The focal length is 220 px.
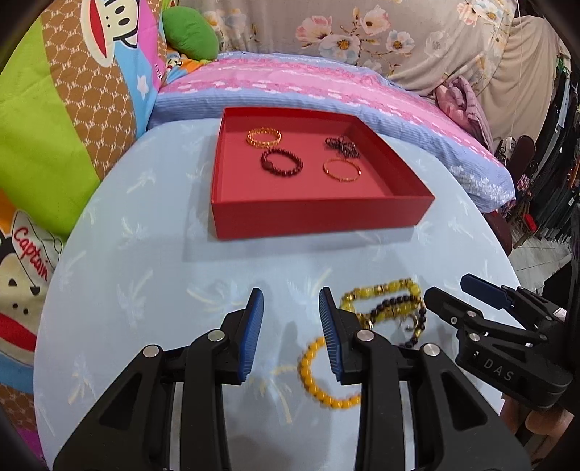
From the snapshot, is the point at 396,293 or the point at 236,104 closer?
the point at 396,293

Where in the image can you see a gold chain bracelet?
[263, 138]

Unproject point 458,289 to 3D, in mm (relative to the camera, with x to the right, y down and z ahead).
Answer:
(198, 64, 203)

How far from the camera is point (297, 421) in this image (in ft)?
0.382

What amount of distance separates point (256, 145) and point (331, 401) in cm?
33.3

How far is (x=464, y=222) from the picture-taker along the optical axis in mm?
286

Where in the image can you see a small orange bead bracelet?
(319, 384)

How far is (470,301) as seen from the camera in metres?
0.193

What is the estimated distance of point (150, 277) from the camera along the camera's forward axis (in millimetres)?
169

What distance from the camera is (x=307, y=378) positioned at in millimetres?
137

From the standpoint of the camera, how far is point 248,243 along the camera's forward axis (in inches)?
8.20

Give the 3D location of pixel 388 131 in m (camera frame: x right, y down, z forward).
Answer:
(0.239, -0.254, 0.465)

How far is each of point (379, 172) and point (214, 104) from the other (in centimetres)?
36.6

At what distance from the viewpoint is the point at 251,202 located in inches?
6.78

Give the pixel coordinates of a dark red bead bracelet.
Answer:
(281, 164)

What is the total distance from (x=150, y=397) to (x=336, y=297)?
16.4 centimetres

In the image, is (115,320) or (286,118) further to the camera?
(286,118)

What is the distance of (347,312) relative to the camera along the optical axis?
95mm

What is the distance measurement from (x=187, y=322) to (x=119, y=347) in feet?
0.226

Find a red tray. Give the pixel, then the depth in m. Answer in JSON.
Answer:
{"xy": [319, 214], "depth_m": 0.200}

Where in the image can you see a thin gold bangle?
(341,169)
